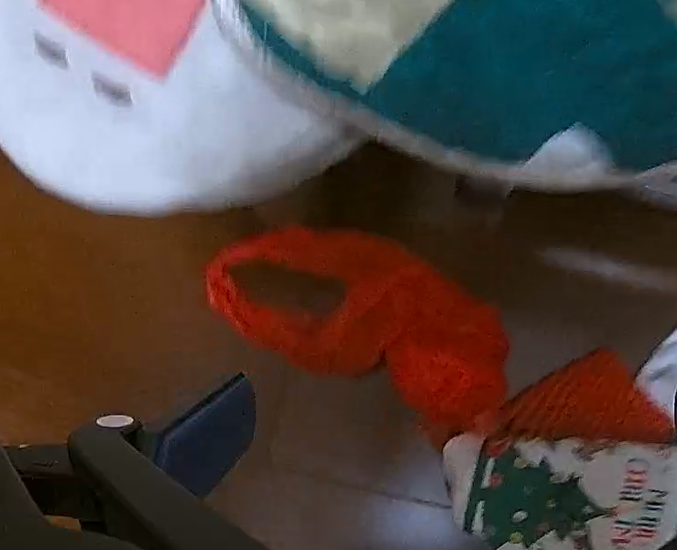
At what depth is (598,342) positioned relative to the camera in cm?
42.3

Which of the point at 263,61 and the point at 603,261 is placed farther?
the point at 603,261

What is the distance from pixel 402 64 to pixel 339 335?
25.9 cm

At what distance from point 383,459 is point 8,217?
0.334 meters

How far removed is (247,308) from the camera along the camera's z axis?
45.6cm

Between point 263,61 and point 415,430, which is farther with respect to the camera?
point 415,430

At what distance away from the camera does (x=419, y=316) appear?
415 mm

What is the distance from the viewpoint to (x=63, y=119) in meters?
0.302

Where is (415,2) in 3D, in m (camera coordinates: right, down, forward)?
(0.018, -0.069, 0.164)

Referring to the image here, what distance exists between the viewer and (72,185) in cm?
29.8

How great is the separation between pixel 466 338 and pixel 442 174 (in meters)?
0.115

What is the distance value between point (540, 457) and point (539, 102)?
0.260 m

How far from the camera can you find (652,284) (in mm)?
423

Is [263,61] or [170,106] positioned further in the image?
[170,106]

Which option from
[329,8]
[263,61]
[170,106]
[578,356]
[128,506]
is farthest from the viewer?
[578,356]

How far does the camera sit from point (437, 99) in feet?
0.665

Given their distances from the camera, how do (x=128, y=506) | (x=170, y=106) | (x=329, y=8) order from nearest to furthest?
(x=128, y=506), (x=329, y=8), (x=170, y=106)

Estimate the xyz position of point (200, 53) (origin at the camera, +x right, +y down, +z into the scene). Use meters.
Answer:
(-0.066, -0.099, 0.296)

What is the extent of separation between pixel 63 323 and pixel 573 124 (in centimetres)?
39.6

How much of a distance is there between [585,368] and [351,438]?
0.158m

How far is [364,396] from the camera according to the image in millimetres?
442

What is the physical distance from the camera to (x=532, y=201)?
0.443 meters

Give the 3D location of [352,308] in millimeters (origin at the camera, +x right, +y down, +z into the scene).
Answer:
(8, 20, 423)
